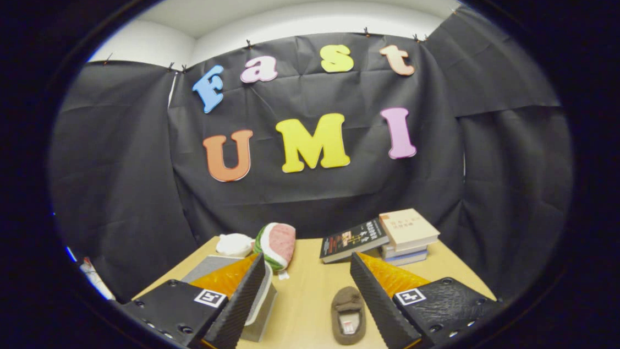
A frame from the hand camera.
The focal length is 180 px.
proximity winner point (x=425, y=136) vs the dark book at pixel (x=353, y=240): The dark book at pixel (x=353, y=240).
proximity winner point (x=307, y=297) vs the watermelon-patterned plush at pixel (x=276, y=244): Point (x=307, y=297).
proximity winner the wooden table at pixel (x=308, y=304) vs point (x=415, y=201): The wooden table at pixel (x=308, y=304).
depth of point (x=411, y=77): 31.2 in.
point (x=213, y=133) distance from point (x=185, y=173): 13.9 in.
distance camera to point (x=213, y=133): 38.5 in.
